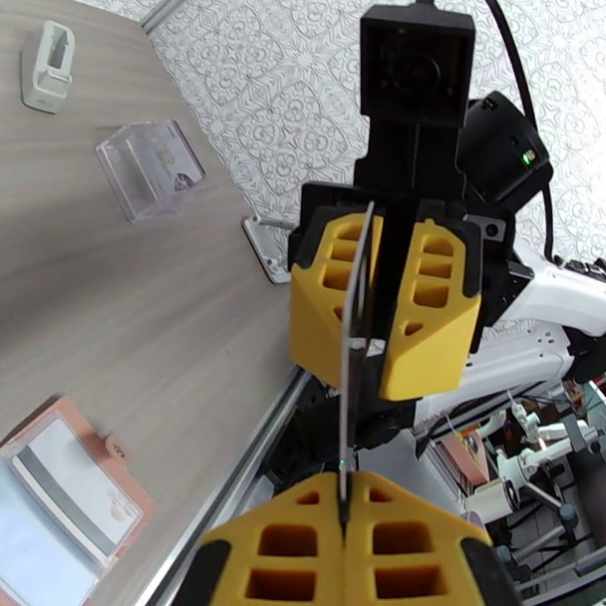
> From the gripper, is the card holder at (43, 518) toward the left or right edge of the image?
left
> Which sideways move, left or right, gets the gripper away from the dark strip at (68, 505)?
right
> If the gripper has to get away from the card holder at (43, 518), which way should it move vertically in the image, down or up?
up
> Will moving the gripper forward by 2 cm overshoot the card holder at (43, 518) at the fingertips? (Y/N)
N
